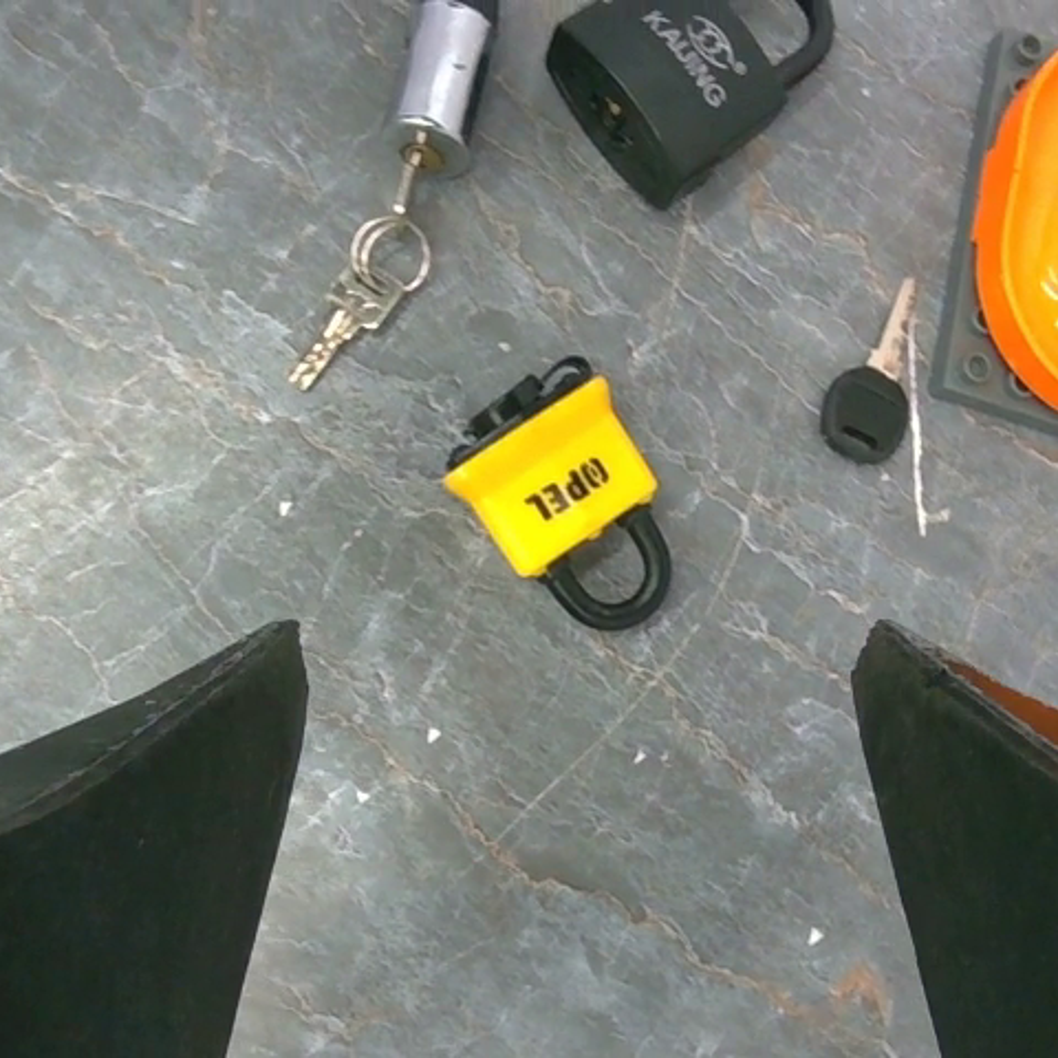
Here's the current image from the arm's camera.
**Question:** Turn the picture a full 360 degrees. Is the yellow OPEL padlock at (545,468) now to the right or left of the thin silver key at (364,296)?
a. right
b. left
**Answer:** a

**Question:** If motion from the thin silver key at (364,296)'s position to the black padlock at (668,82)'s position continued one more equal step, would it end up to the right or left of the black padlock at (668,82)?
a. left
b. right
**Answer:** b

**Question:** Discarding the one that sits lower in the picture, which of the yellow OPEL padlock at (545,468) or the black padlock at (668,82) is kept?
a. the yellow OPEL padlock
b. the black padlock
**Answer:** b

